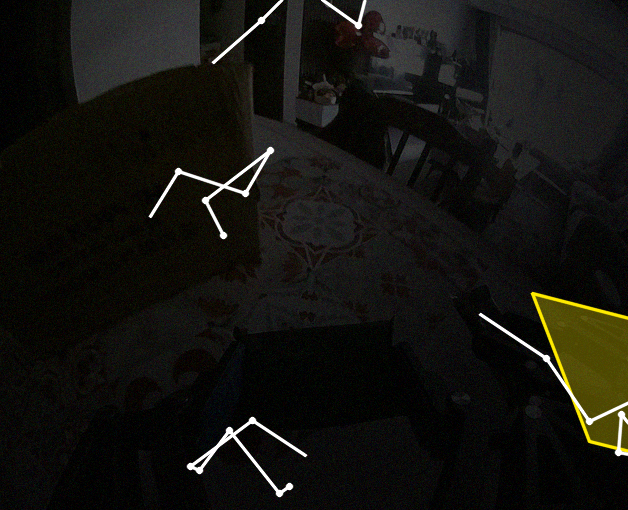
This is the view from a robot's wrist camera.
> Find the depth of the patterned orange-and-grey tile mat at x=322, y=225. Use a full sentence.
From where the picture was taken, the patterned orange-and-grey tile mat at x=322, y=225 is about 25.5 cm away.
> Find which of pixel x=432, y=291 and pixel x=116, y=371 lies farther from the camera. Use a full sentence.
Between pixel x=432, y=291 and pixel x=116, y=371, the object deeper in the scene is pixel x=432, y=291.
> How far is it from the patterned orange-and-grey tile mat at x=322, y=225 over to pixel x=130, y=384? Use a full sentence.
The direct distance between the patterned orange-and-grey tile mat at x=322, y=225 and pixel x=130, y=384 works out to 21.2 cm.
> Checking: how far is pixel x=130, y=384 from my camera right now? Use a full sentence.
The distance from the camera to pixel x=130, y=384 is 13.3 cm.
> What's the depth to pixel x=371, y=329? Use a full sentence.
From where the picture was taken, pixel x=371, y=329 is about 12.0 cm away.
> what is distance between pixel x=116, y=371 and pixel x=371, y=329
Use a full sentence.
Pixel x=116, y=371 and pixel x=371, y=329 sit about 17.3 cm from each other.
